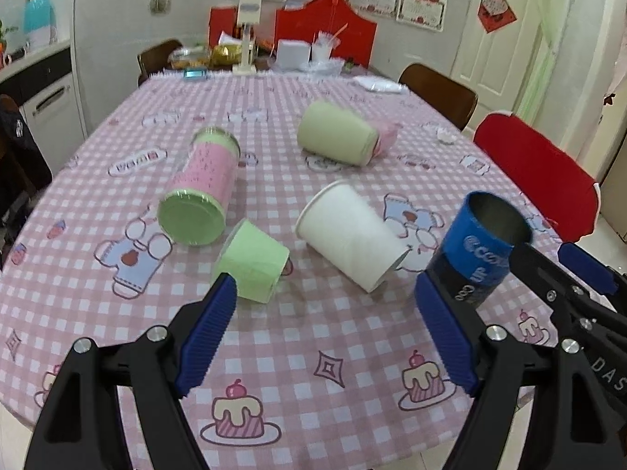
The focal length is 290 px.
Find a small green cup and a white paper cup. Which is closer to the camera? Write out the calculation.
Small green cup: pixel (253, 259), depth ≈ 19.8 cm
White paper cup: pixel (352, 236), depth ≈ 23.6 cm
Compare the depths: 19.8 < 23.6
Closer: small green cup
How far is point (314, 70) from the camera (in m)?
0.836
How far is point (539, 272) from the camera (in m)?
0.109
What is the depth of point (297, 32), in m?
0.987
